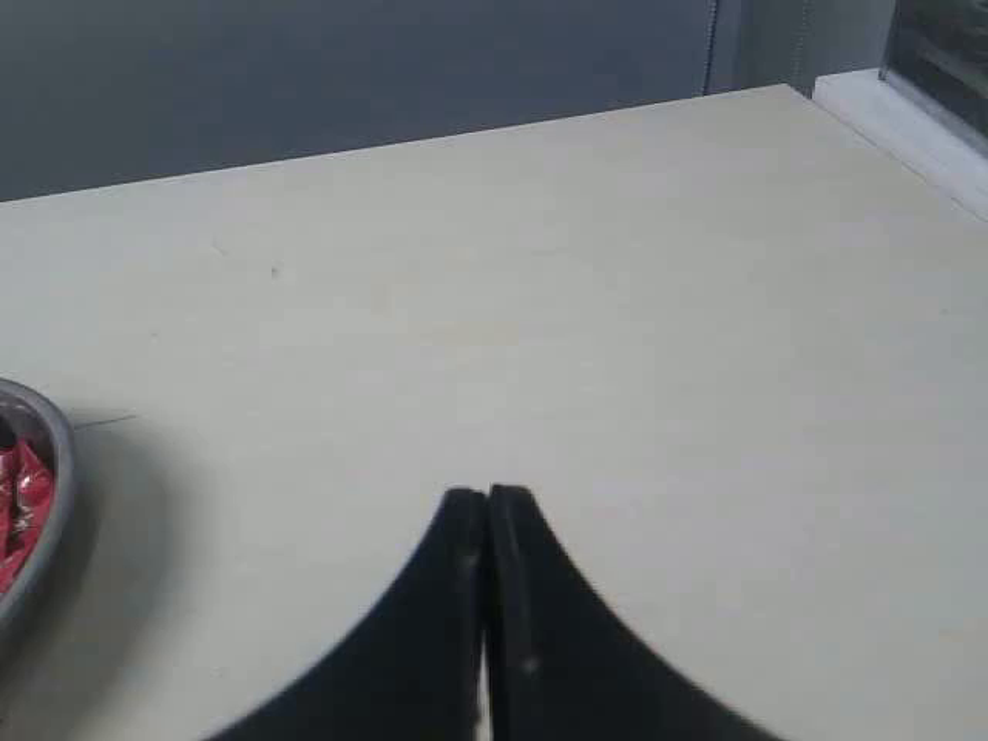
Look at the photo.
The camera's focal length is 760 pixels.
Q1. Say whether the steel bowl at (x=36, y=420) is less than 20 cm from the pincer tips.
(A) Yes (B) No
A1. B

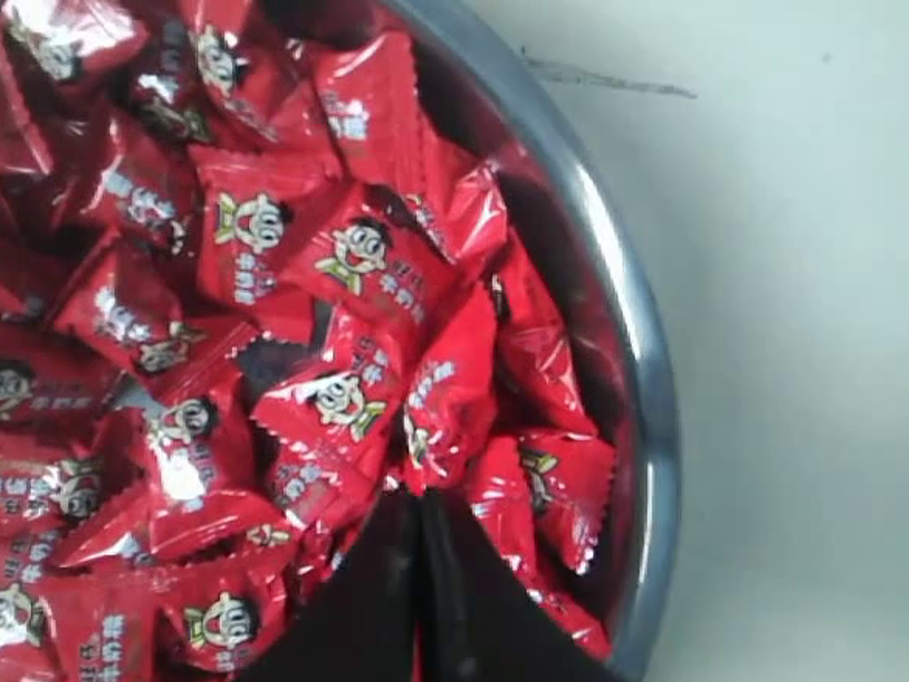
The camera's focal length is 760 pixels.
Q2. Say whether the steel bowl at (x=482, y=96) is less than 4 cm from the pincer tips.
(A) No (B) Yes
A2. A

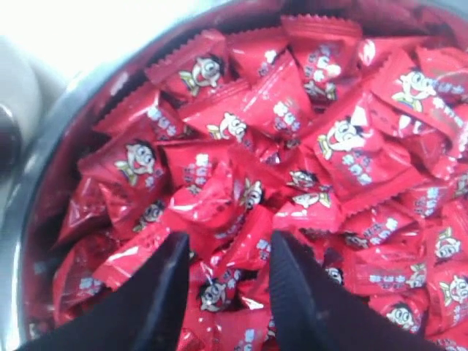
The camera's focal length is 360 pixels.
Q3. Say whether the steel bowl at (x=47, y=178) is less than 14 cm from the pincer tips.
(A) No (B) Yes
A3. B

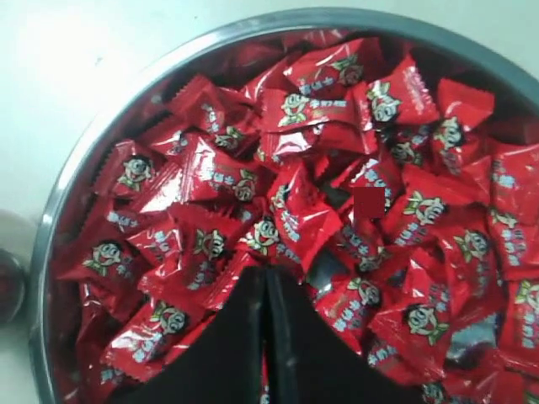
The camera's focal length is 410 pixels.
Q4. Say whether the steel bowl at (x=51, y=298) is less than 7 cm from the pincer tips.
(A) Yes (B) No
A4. B

